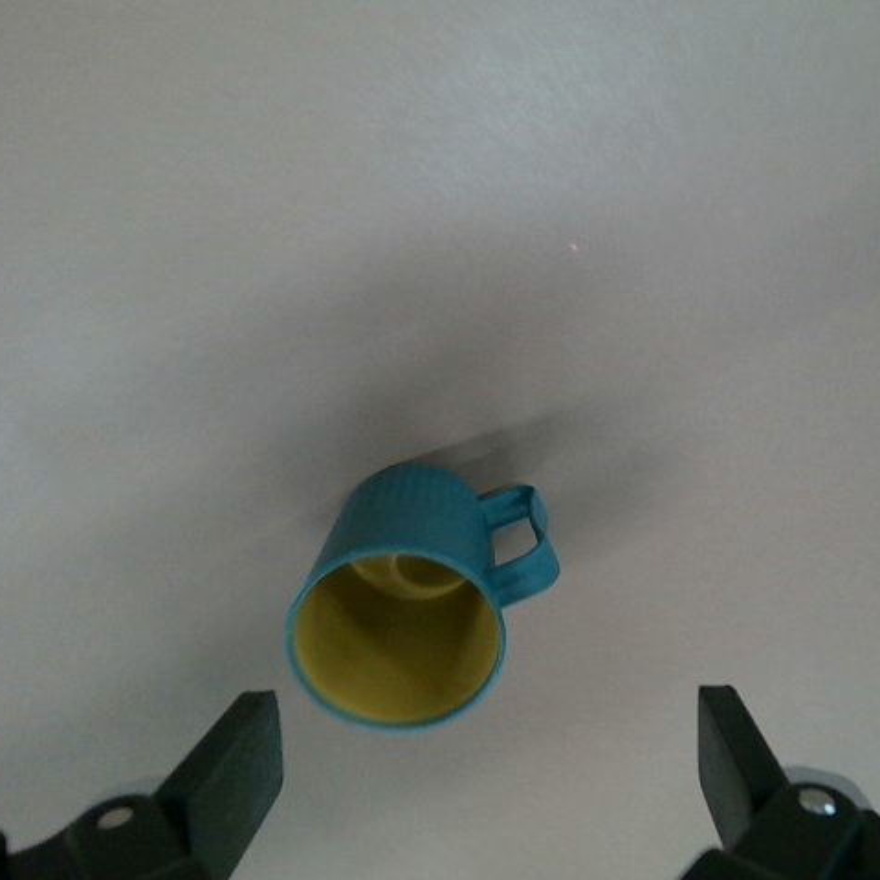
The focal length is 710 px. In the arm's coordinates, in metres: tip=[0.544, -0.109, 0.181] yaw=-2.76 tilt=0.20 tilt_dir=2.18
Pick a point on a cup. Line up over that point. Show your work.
Cup: at (395, 618)
Where the gripper would land: (491, 449)
Error right in the image ≈ -0.049 m
Error up in the image ≈ -0.078 m
Image right, in the arm's axes = (cos(yaw), sin(yaw)) = (cos(-2.76), sin(-2.76)) = (-0.928, -0.372)
Image up, in the arm's axes = (-sin(yaw), cos(yaw)) = (0.372, -0.928)
Move = error right × image right + error up × image up = -0.049 × (-0.928, -0.372) + (-0.078) × (0.372, -0.928) = (0.016, 0.091) m
New position = tip + move = (0.544, -0.109) + (0.016, 0.091) = (0.560, -0.018) m
Distance to move = √(0.016² + 0.091²) = 0.092 m
Lined up before the move (within 0.02 m)? 0.092 ≥ 0.02, so no
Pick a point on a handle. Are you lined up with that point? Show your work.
Handle: at (534, 572)
Where the gripper would land: (491, 449)
Error right in the image ≈ 0.016 m
Error up in the image ≈ -0.032 m
Image right, in the arm's axes = (cos(yaw), sin(yaw)) = (cos(-2.76), sin(-2.76)) = (-0.928, -0.372)
Image up, in the arm's axes = (-sin(yaw), cos(yaw)) = (0.372, -0.928)
Move = error right × image right + error up × image up = 0.016 × (-0.928, -0.372) + (-0.032) × (0.372, -0.928) = (-0.027, 0.024) m
New position = tip + move = (0.544, -0.109) + (-0.027, 0.024) = (0.517, -0.085) m
Distance to move = √((-0.027)² + 0.024²) = 0.036 m
Lined up (within 0.02 m)? 0.036 ≥ 0.02, so no
